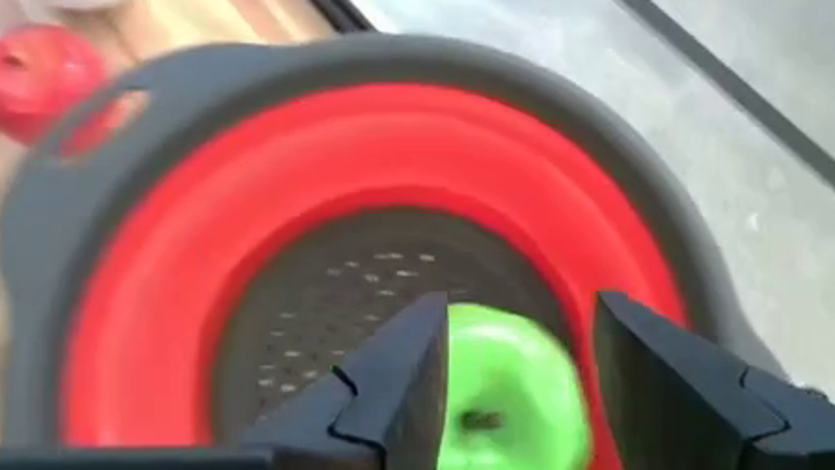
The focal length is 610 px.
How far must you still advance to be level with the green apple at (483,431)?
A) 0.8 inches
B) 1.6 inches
B
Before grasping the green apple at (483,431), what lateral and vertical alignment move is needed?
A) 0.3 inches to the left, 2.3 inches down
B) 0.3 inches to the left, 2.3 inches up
A
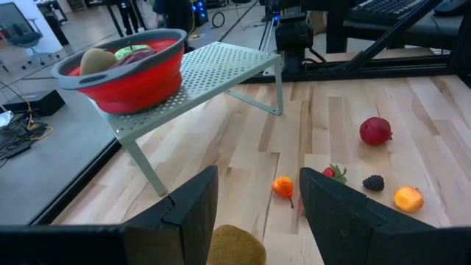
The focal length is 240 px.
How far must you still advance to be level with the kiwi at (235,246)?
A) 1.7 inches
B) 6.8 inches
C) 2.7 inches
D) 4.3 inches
D
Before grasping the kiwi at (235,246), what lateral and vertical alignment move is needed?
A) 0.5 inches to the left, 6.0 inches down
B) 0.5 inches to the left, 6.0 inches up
A
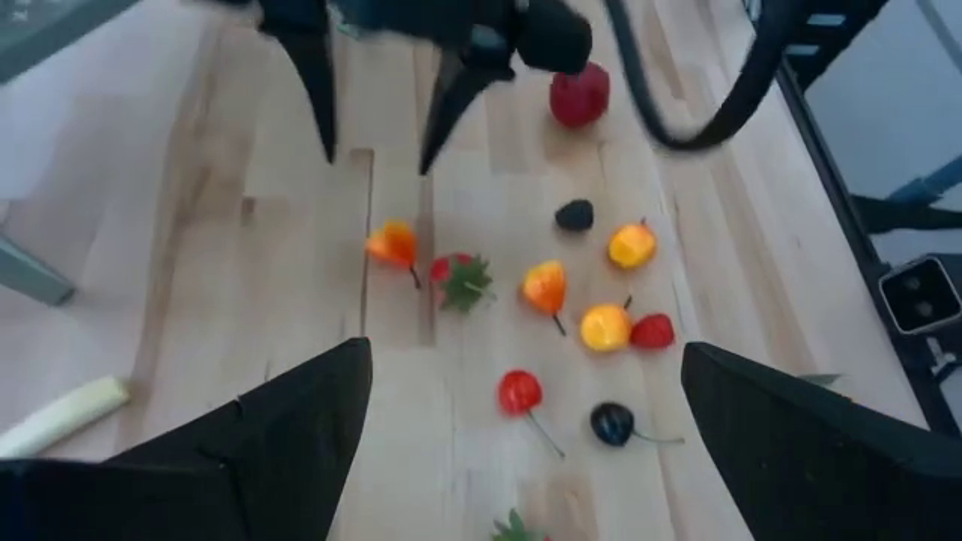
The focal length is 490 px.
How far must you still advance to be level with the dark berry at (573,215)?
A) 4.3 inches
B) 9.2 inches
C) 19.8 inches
B
